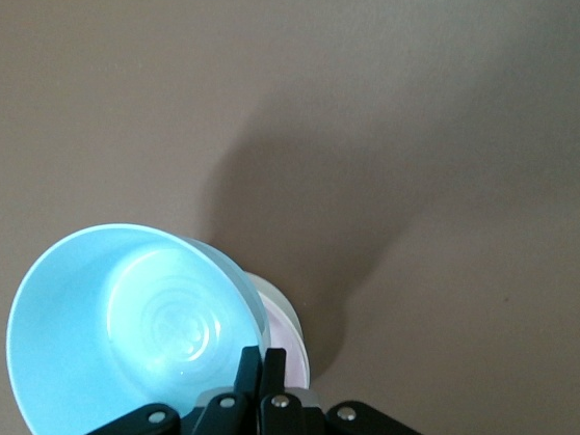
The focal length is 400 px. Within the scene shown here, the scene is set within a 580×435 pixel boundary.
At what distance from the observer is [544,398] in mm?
251

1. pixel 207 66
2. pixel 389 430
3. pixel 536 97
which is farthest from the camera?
pixel 207 66

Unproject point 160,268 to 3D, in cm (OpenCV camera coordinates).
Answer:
(-6.1, 2.4, 19.1)

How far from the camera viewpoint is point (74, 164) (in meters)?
0.281

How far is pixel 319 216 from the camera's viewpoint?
0.257 m

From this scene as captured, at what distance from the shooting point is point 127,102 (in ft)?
0.872

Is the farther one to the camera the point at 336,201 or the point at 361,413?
the point at 336,201

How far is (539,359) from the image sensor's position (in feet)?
0.810

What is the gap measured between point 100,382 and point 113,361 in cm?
1.1

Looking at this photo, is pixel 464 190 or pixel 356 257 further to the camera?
pixel 356 257

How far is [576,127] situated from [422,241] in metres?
0.103

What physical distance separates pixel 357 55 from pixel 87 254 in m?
0.178

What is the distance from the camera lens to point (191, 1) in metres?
0.245

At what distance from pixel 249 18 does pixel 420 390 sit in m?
0.262

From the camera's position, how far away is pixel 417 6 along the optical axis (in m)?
0.222

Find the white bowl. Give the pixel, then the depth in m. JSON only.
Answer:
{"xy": [279, 301], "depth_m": 0.259}

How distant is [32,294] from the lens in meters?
0.161

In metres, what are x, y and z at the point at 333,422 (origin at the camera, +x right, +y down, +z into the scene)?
(0.011, 0.055, 0.106)
